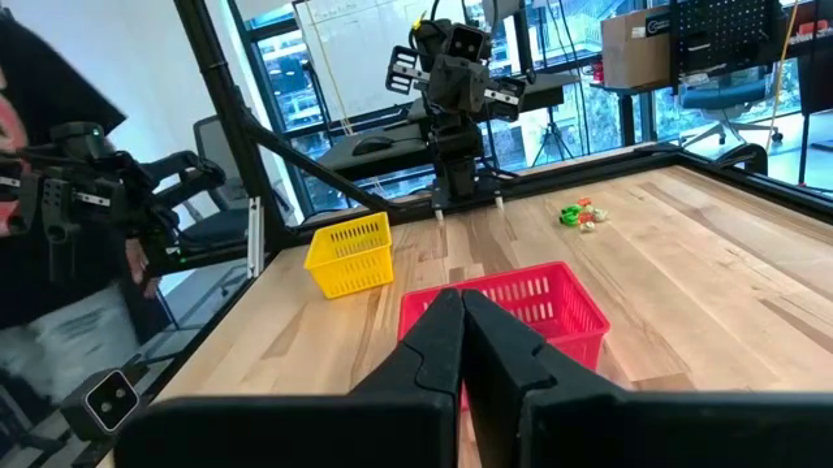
How far left or right of the fingertips is the red basket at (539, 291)?
Answer: Right: 9.4 centimeters
How far does the arm still need to advance before the fingertips are even with the red basket?
Answer: 24.7 centimeters
